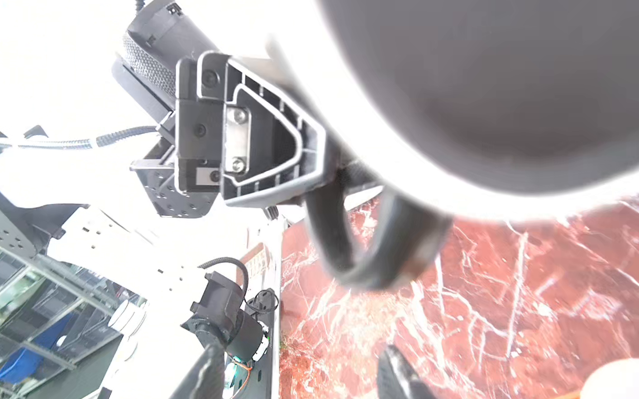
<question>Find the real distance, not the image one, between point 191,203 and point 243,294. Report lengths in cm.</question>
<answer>26 cm</answer>
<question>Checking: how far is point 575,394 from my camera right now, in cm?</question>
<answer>27 cm</answer>
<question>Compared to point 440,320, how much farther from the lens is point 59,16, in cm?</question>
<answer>12 cm</answer>
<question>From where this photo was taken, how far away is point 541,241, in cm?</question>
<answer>37 cm</answer>
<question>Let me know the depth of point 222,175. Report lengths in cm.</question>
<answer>14 cm</answer>
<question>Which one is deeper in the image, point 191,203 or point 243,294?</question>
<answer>point 243,294</answer>
